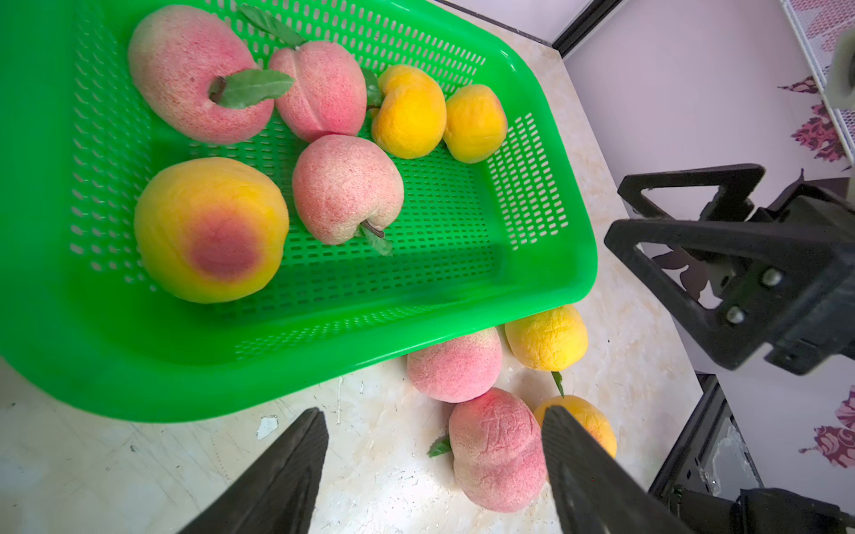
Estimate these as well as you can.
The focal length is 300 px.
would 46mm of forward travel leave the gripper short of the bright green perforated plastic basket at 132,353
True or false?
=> false
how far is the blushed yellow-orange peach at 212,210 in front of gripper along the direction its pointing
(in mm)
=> The blushed yellow-orange peach at 212,210 is 74mm ahead.
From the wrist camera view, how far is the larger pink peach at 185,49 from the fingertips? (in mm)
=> 219mm away.
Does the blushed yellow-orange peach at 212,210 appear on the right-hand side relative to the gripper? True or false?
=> false
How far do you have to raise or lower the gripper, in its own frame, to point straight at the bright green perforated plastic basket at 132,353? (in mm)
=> Roughly 9mm up.
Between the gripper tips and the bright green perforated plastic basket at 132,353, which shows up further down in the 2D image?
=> The gripper tips are further down in the 2D image.
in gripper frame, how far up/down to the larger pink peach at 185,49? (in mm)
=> Shift 110mm up.
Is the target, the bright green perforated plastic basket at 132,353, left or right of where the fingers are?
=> Left, as far as I can tell.
